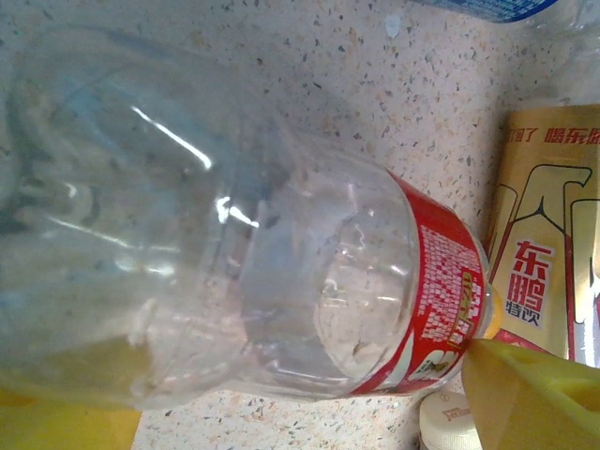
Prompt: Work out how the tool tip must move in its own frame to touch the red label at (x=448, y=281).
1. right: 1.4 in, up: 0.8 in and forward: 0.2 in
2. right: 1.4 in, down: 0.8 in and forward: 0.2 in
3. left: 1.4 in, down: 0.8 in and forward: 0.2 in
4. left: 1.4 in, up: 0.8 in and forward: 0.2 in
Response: 1

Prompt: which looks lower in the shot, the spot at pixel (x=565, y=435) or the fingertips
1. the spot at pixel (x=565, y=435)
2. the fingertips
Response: 1

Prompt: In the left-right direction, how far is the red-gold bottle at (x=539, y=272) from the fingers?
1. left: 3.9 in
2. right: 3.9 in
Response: 2

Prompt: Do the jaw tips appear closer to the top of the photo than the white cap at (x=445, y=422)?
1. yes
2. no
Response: 1

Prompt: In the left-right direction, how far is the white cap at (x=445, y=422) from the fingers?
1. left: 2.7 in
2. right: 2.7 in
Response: 2

